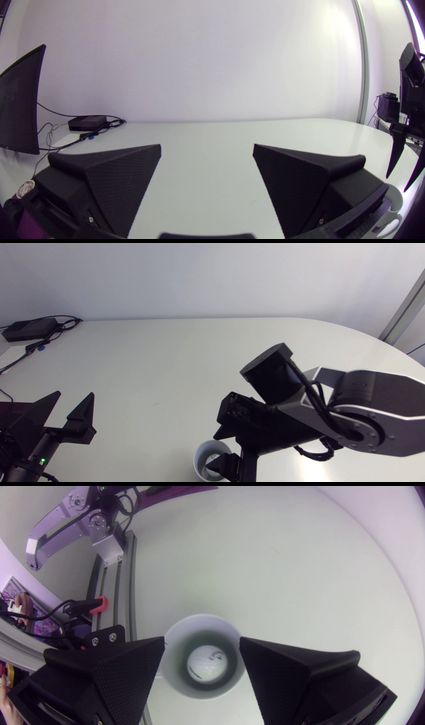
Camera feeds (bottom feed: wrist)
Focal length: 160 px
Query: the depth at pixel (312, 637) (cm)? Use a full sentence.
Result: From the viewpoint of this photo, pixel (312, 637) is 23.0cm away.
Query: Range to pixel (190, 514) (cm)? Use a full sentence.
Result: Pixel (190, 514) lies at roughly 42.1cm from the camera.
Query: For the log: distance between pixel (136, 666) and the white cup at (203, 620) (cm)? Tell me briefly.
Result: Straight-line distance, pixel (136, 666) to the white cup at (203, 620): 9.1cm.
